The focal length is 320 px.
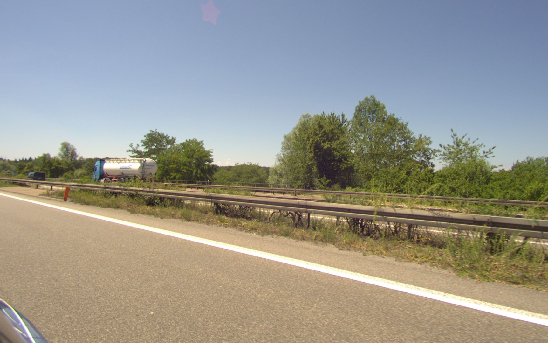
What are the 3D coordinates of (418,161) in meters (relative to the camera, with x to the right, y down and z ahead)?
(16.52, -1.16, 36.22)

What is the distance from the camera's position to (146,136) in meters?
60.2

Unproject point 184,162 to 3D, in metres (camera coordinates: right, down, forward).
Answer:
(-14.21, -1.48, 50.41)

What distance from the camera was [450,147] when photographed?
107ft

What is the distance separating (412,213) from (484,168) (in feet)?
83.5

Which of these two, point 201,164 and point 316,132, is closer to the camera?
point 316,132

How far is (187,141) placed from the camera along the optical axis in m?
60.0

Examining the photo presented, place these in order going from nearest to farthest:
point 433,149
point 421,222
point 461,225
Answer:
point 461,225 → point 421,222 → point 433,149

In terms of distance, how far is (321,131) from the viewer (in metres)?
34.4

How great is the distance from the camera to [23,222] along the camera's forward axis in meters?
9.31

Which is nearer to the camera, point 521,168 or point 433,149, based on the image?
point 521,168

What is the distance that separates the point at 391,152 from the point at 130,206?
2664 cm

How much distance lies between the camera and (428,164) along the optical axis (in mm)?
36356

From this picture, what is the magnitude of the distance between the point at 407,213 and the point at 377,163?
26.9 metres

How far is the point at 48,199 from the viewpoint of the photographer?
1716 centimetres

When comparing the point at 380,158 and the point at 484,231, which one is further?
the point at 380,158

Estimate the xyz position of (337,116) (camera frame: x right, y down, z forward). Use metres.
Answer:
(7.46, -6.21, 36.97)

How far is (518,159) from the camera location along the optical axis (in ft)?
104

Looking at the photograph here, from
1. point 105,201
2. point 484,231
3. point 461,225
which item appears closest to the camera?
point 484,231

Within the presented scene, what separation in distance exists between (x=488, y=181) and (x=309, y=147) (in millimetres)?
20314

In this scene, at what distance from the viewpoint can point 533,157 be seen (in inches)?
1168

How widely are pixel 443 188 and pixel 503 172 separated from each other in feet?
29.6

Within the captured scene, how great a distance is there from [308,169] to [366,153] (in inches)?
311
